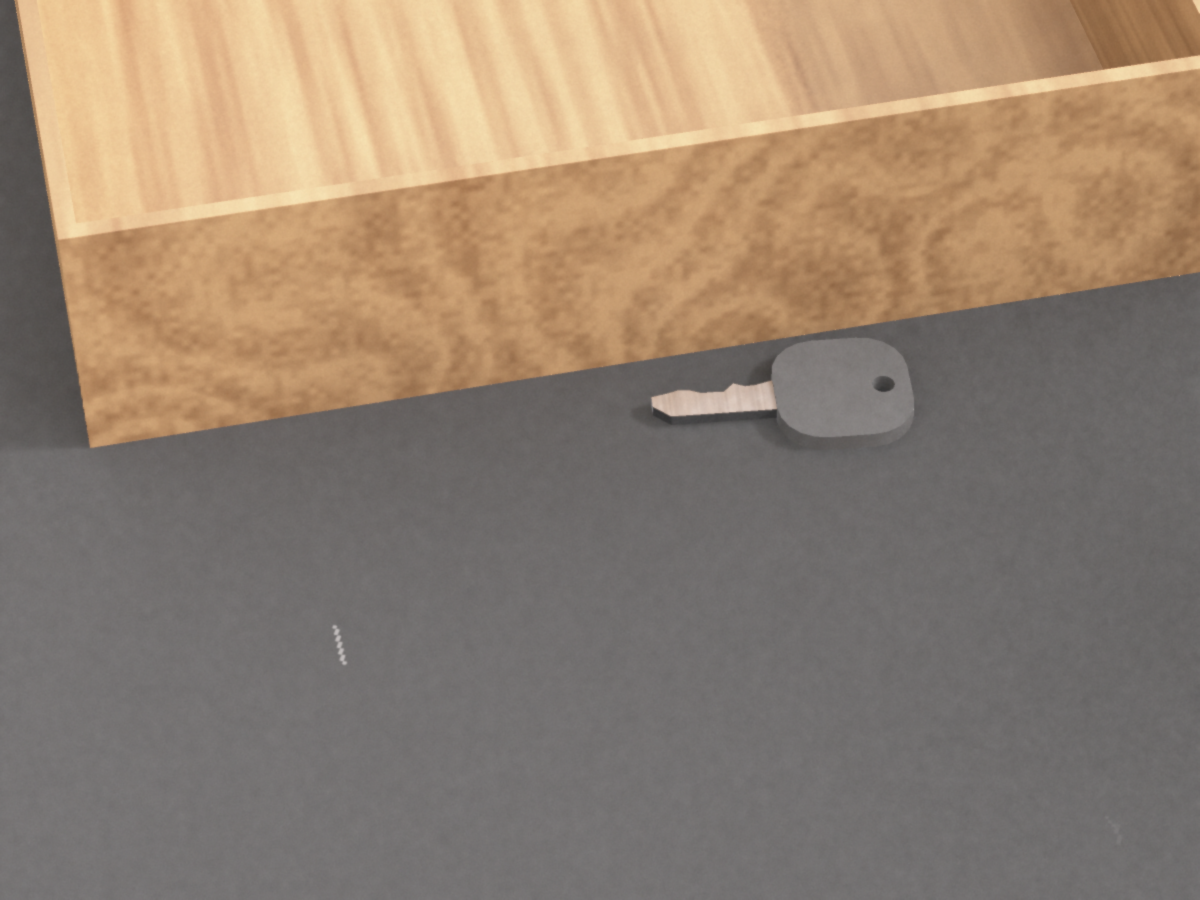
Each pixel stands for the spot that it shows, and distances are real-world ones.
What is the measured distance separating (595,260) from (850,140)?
4.8 cm

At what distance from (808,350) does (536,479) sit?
0.056 m

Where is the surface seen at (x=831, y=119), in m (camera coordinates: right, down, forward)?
(0.039, -0.056, 0.619)

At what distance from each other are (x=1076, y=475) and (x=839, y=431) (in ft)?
0.136

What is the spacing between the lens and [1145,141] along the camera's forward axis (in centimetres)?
63.8

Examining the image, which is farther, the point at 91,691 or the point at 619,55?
the point at 619,55

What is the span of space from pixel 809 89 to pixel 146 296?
0.489ft

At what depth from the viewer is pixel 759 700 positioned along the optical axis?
0.594m

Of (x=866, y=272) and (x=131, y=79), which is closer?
(x=866, y=272)

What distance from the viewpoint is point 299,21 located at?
0.711m

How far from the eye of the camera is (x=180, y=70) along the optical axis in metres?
0.701

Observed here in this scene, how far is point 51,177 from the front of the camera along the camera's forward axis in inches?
24.03

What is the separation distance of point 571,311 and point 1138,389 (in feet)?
0.331

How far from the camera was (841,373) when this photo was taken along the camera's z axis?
2.106ft

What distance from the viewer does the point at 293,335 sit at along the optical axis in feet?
2.055

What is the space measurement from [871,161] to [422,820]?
14.1 centimetres

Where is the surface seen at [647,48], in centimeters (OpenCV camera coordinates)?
(0.9, -7.8, 70.5)

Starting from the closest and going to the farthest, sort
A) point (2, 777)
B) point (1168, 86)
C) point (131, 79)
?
point (2, 777) < point (1168, 86) < point (131, 79)

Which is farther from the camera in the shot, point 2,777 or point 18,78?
point 18,78

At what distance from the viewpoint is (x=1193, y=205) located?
2.137 feet

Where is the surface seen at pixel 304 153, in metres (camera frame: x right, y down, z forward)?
(-0.055, -0.056, 0.684)

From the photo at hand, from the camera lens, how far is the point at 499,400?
642mm

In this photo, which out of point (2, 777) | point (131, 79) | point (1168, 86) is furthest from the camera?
point (131, 79)
